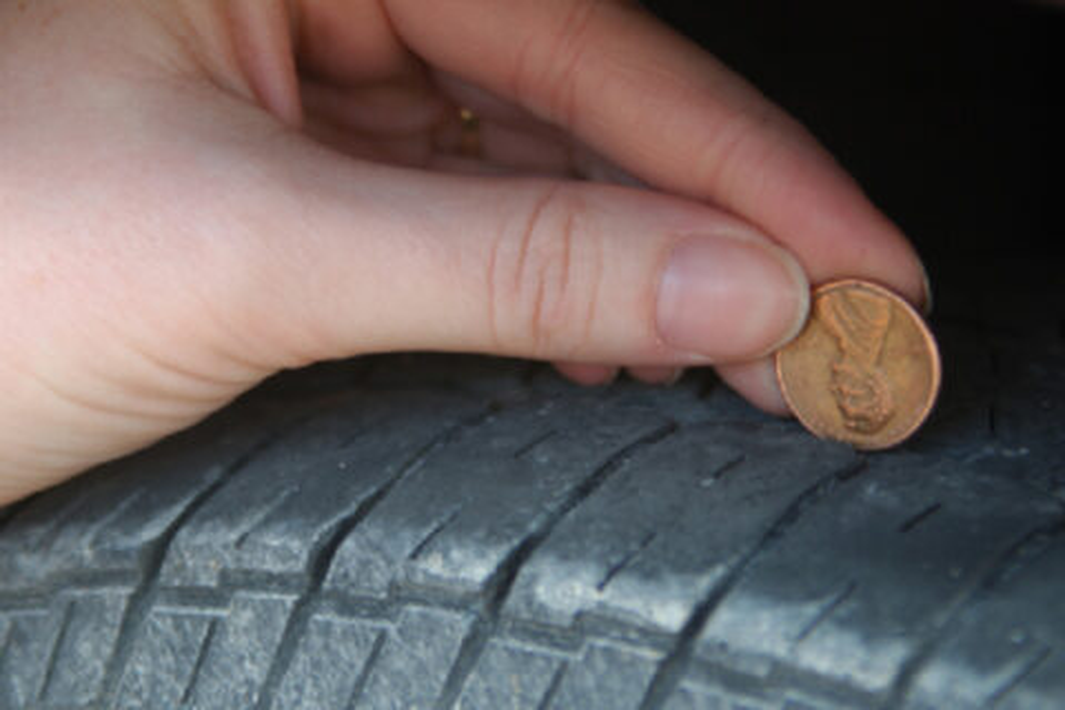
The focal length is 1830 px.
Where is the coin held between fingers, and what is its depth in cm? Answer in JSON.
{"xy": [861, 367], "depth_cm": 20.3}
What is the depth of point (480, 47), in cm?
23.5
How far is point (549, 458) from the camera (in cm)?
20.0
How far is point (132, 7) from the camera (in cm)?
21.0
